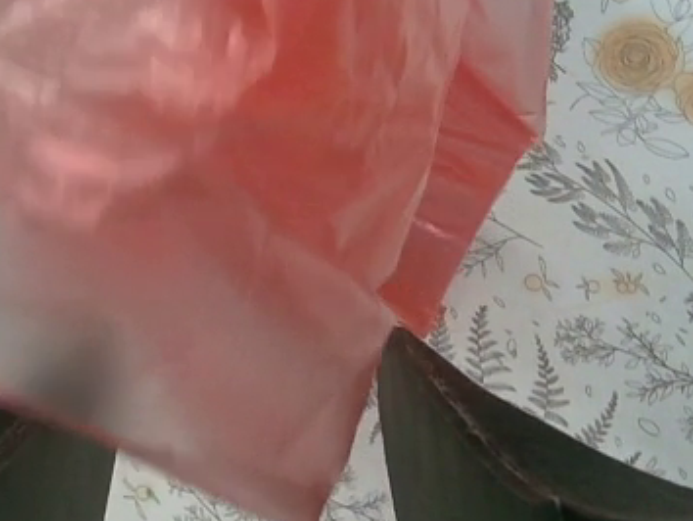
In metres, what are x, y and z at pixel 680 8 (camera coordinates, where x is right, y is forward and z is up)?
(0.169, 0.408, 0.128)

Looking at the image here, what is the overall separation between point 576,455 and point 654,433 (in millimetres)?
309

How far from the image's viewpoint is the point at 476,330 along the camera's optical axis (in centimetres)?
39.5

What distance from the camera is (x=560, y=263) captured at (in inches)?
15.51

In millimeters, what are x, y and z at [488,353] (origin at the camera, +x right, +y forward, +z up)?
(69, 391, -46)

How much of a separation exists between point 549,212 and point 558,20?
0.105 metres

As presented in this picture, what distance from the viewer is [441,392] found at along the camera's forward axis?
11.2 cm

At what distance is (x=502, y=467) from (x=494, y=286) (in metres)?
0.317

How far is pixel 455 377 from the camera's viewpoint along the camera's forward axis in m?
0.118

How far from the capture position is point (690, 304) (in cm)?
37.9

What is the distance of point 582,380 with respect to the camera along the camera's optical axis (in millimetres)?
381

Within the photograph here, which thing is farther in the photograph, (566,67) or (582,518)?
(566,67)

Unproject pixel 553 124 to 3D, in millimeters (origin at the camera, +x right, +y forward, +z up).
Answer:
(105, 408, 70)

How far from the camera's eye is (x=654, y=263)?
1.266 ft

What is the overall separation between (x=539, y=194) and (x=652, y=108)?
70mm

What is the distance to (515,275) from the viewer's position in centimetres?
39.6

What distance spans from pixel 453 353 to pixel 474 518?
30.8cm

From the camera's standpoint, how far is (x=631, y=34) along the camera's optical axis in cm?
41.0
